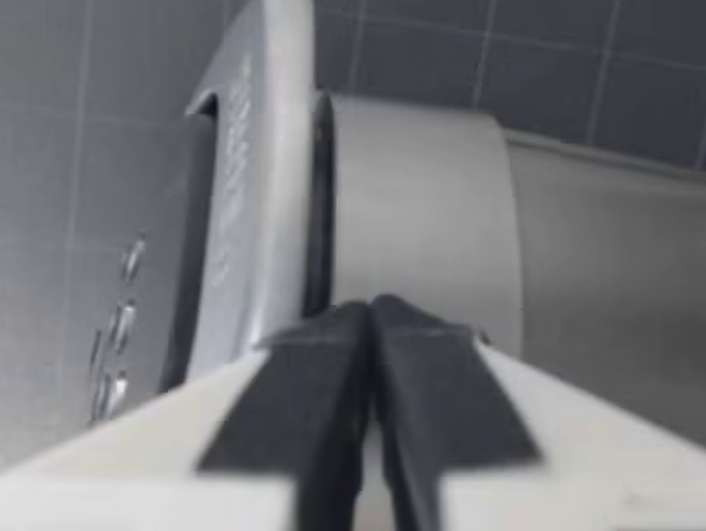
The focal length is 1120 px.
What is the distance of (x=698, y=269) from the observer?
0.178 metres

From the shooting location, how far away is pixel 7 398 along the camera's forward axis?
43.6 cm

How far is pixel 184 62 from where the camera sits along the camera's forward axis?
401 mm

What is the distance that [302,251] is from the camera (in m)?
0.147

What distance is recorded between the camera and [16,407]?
17.20 inches

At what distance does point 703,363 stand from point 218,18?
10.48 inches

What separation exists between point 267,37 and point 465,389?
97mm

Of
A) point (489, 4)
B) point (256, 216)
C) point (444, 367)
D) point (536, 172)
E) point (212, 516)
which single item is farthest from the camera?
point (489, 4)

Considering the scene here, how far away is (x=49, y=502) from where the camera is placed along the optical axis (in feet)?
0.215

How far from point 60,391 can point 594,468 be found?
389 mm

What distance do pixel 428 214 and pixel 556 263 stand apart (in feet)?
0.072

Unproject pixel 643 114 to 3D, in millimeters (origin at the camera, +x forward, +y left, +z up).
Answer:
(416, -108, 56)

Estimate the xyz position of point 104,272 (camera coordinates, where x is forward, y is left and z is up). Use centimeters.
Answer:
(42.5, 9.4, -0.3)

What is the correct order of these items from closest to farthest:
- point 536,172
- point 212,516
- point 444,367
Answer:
point 212,516, point 444,367, point 536,172

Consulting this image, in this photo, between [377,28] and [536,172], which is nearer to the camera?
[536,172]

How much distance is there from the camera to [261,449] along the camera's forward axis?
75mm

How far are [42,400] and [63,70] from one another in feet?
0.422

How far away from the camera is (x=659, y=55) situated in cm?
40.8

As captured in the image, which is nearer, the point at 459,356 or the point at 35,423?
the point at 459,356

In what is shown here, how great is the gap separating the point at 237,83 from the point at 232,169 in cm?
1.9

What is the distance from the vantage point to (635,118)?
416 mm

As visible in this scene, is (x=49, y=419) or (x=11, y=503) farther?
(x=49, y=419)

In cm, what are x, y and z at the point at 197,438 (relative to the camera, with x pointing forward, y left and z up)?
(7.6, 1.1, -1.2)
